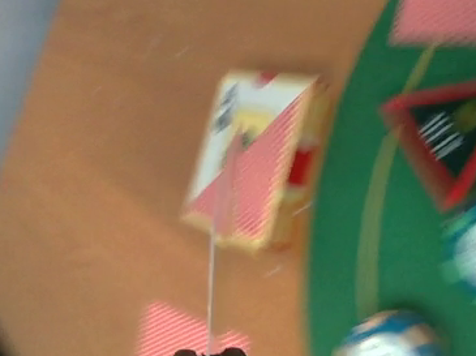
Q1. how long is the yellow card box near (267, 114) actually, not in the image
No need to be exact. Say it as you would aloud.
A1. Nine centimetres.

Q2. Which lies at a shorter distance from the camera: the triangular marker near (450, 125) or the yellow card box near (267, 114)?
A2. The triangular marker.

